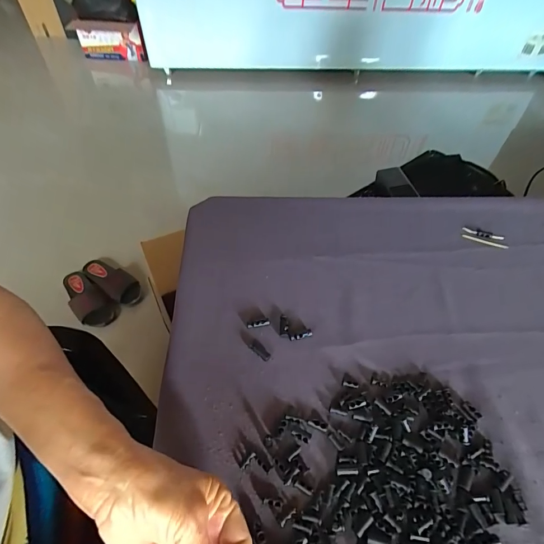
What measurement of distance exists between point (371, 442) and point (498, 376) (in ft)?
0.518

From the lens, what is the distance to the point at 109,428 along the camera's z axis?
245 mm

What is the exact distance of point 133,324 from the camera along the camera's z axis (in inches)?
39.14

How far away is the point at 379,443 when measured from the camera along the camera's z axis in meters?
0.306

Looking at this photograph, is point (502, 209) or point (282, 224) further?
point (502, 209)

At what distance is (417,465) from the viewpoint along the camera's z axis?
11.66 inches

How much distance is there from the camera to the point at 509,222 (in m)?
0.506

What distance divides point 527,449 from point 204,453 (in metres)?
0.291

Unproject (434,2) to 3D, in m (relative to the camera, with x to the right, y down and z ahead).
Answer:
(0.887, -1.476, 1.893)

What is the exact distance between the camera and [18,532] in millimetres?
254

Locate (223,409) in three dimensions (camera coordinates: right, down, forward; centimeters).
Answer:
(-4.5, 12.9, 32.4)

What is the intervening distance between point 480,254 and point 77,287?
3.404ft

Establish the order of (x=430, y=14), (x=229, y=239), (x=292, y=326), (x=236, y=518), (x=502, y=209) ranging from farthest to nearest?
1. (x=430, y=14)
2. (x=502, y=209)
3. (x=229, y=239)
4. (x=292, y=326)
5. (x=236, y=518)

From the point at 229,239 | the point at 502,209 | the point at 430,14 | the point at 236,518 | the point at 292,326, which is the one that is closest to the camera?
the point at 236,518

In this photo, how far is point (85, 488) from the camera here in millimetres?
225

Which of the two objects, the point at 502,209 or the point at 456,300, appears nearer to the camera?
the point at 456,300

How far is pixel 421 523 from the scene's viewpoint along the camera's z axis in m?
0.271

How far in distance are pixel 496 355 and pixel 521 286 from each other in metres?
0.120

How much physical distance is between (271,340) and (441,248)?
27.6 centimetres

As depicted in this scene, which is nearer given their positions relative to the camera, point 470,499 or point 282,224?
point 470,499

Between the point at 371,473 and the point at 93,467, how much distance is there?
0.707 ft

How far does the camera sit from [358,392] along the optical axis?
1.098 ft

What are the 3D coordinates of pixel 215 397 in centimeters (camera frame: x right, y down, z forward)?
(-5.4, 12.1, 33.2)
